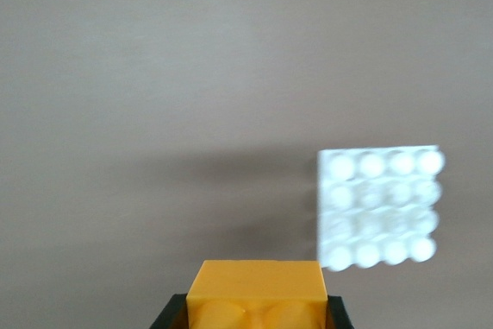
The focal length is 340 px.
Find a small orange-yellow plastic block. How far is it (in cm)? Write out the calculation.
Location: (261, 309)
Opposite edges: (189, 320), (325, 321)
Apparent span = √((325 − 189)² + (321 − 320)²) = 136 px
Physical span ≈ 5.7 cm
Depth = focal length × physical span / apparent span = 340 × 5.7 / 136 = 14.2 cm
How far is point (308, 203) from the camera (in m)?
0.353
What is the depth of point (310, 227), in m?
0.360
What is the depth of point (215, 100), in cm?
31.1
